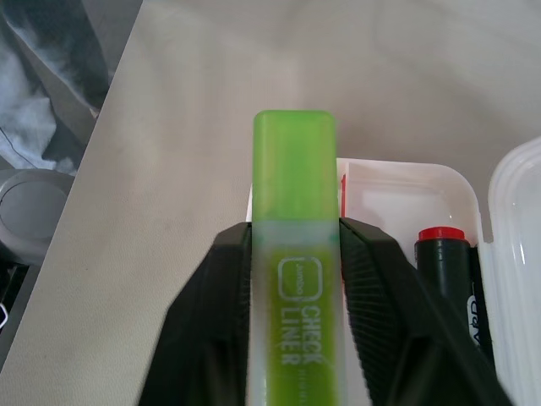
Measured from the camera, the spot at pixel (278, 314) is 9 centimeters away.
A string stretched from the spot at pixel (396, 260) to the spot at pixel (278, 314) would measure 3 centimeters.
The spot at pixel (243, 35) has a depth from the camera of 19 centimeters.
